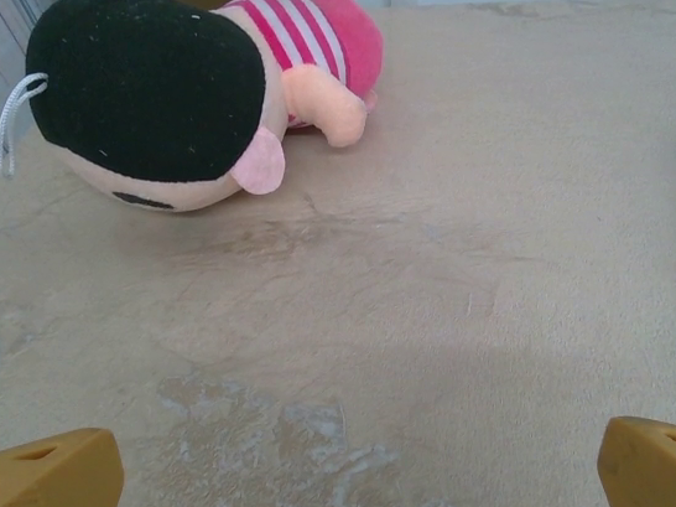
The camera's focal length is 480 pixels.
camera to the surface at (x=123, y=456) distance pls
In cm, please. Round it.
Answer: 17
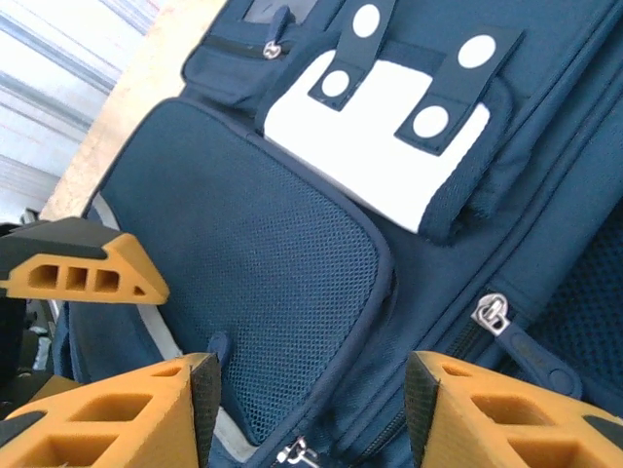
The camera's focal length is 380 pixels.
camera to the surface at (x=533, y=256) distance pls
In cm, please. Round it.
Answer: 14
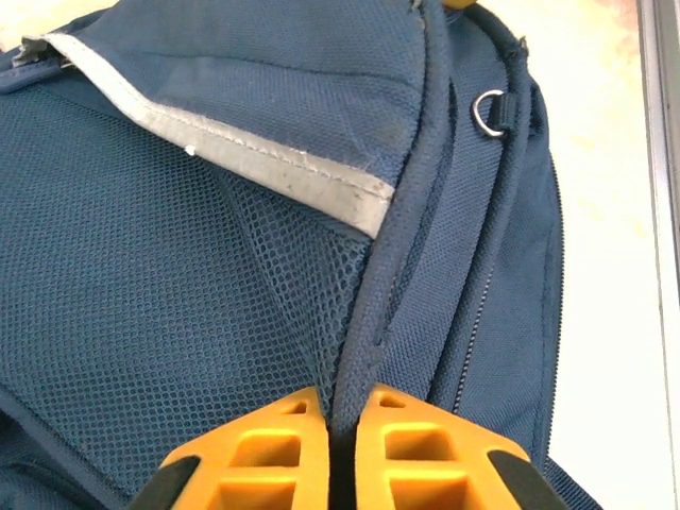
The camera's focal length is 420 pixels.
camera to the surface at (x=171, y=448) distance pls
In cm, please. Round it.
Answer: 11
